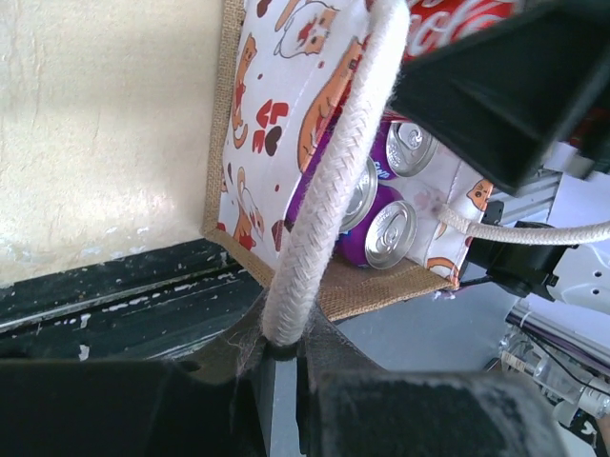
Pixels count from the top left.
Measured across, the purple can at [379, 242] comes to 5.6cm.
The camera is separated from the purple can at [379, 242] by 26.2cm.
